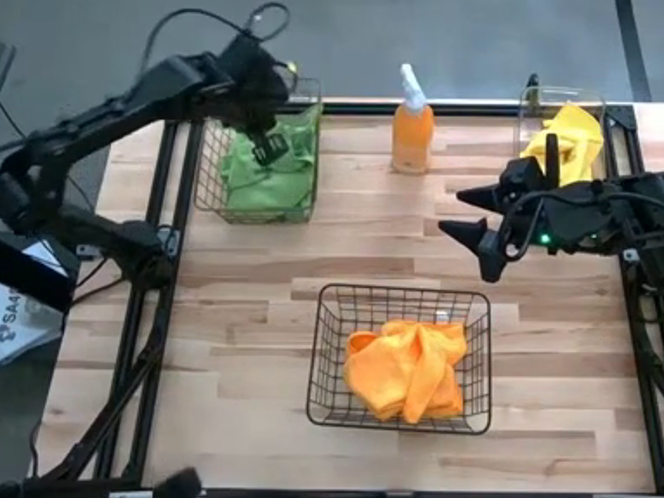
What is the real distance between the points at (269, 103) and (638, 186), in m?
0.548
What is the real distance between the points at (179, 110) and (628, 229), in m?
0.573
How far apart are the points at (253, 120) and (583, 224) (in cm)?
55.1
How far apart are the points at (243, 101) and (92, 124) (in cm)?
22.4
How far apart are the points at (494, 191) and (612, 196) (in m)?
0.192
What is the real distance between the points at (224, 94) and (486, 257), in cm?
42.6
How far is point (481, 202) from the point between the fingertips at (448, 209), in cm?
4.7
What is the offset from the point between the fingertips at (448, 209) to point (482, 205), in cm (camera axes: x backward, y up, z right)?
-1.2, 0.4, 4.8
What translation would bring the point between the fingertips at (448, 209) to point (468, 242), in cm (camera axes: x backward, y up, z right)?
4.5, -4.0, 2.1
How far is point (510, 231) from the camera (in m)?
0.663
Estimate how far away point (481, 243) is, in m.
0.616
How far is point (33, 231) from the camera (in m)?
0.685
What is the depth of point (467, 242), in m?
0.684
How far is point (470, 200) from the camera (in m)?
0.742
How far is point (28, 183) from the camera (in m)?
0.688
